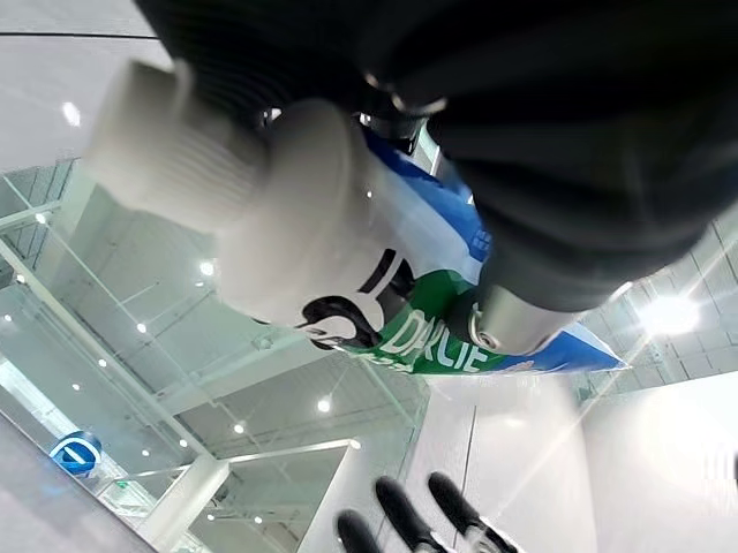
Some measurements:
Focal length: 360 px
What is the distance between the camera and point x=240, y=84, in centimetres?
Around 6.7 cm.
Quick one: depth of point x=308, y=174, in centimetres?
Somewhere near 7.3 cm.
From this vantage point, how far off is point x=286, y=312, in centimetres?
I'd estimate 8.5 cm.
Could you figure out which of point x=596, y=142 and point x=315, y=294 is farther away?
point x=315, y=294
